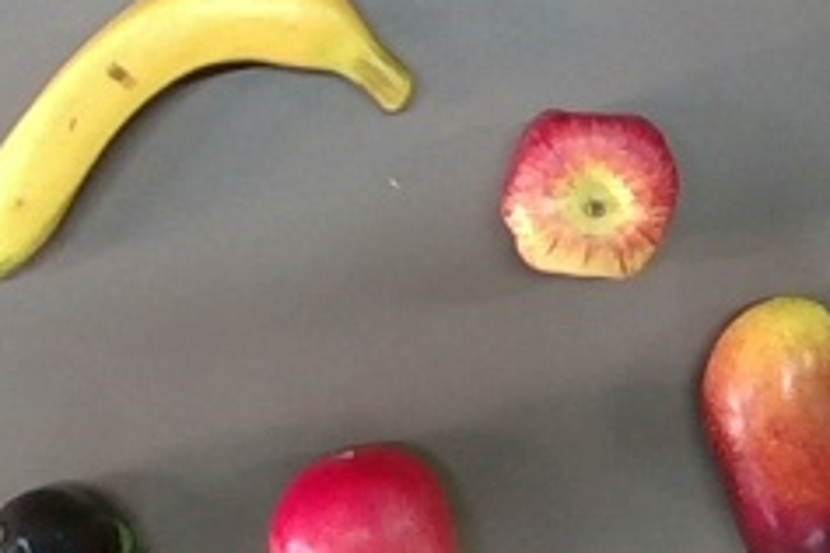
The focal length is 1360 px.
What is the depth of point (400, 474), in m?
0.554
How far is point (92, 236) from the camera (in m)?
0.561
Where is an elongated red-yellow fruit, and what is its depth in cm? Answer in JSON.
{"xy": [782, 411], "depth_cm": 53.7}
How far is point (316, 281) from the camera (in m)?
0.568
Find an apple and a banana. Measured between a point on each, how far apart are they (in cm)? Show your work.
Apple: at (590, 194), depth ≈ 50.2 cm
Banana: at (246, 8), depth ≈ 50.9 cm
Difference across the image ≈ 14.6 cm
Depth difference = 50.9 - 50.2 = 0.7 cm
Straight-line distance = sqrt(difference across the image^2 + depth difference^2) = sqrt(14.6^2 + 0.7^2) = 14.6 cm
